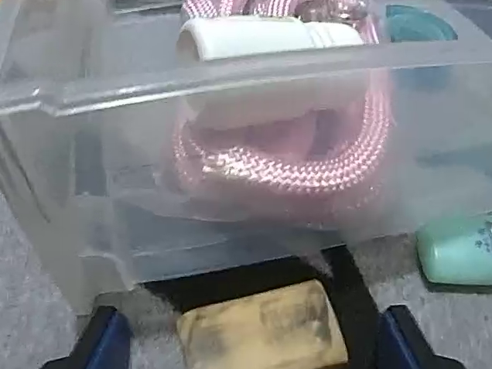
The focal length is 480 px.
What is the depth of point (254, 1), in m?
0.178
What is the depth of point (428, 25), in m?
0.193
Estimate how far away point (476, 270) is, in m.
0.128
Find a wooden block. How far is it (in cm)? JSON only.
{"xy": [262, 353], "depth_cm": 11.0}
